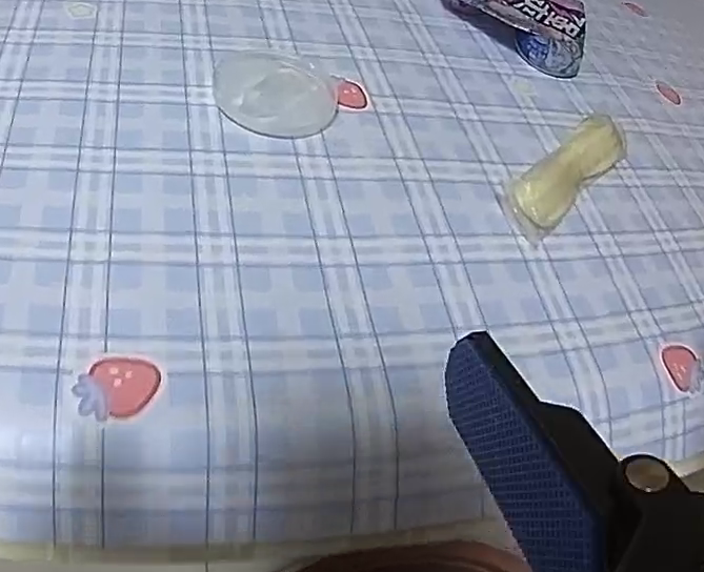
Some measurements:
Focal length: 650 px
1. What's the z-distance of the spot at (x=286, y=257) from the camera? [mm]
The range from the camera to the spot at (x=286, y=257) is 271 mm.
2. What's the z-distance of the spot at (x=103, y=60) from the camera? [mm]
The range from the camera to the spot at (x=103, y=60) is 316 mm.
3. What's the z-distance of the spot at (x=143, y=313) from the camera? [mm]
The range from the camera to the spot at (x=143, y=313) is 235 mm.
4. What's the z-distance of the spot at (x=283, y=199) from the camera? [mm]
The range from the camera to the spot at (x=283, y=199) is 290 mm.
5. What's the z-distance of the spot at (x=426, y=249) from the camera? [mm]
The range from the camera to the spot at (x=426, y=249) is 295 mm.
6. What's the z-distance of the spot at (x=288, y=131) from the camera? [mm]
The range from the camera to the spot at (x=288, y=131) is 318 mm.
